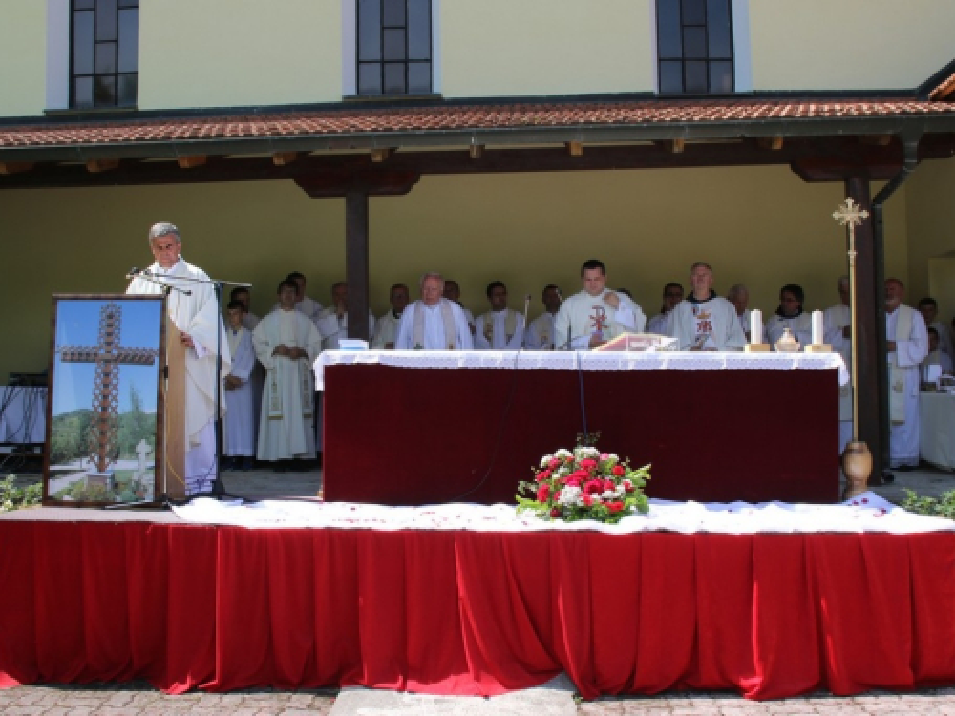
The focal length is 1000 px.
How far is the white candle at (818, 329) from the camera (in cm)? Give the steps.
Endpoints: (817, 309), (817, 344)
True size ≈ 23.7 cm
Size in pixels = 344 - 309 = 35 px
Depth = focal length * true size / size in pixels = 1000 * 23.7 / 35 = 677.1 cm
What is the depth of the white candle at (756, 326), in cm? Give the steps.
Endpoints: (756, 309), (756, 344)
True size ≈ 24.4 cm
Size in pixels = 344 - 309 = 35 px
Depth = focal length * true size / size in pixels = 1000 * 24.4 / 35 = 697.1 cm
